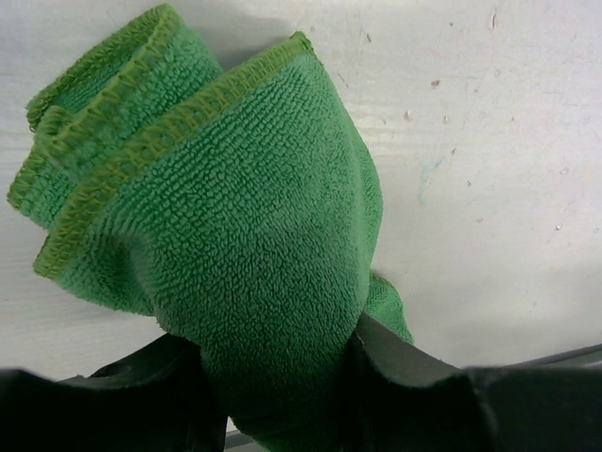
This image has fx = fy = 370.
Query: whats closer to the camera the surface at (x=233, y=201) or the surface at (x=384, y=151)
[a] the surface at (x=384, y=151)
[b] the surface at (x=233, y=201)
Result: [b]
Query: Report the depth value at the surface at (x=105, y=216).
[a] 74 millimeters
[b] 42 millimeters
Result: [a]
Query: How far back from the lens is the surface at (x=499, y=364)?
[a] 254 millimeters
[b] 536 millimeters
[c] 120 millimeters
Result: [a]
Query: the depth at the surface at (x=520, y=92)?
[a] 324 millimeters
[b] 692 millimeters
[c] 152 millimeters
[d] 71 millimeters
Result: [c]
Query: what is distance of the surface at (x=486, y=234) to the camera
[a] 42 millimeters
[b] 187 millimeters
[c] 89 millimeters
Result: [b]
Query: How far from the camera would you say the surface at (x=57, y=128) is?
[a] 78 millimeters
[b] 363 millimeters
[c] 168 millimeters
[d] 782 millimeters
Result: [a]
Query: How far is it from the surface at (x=486, y=234) over to the surface at (x=233, y=201)?
[a] 82 millimeters
[b] 152 millimeters
[c] 24 millimeters
[d] 44 millimeters
Result: [b]
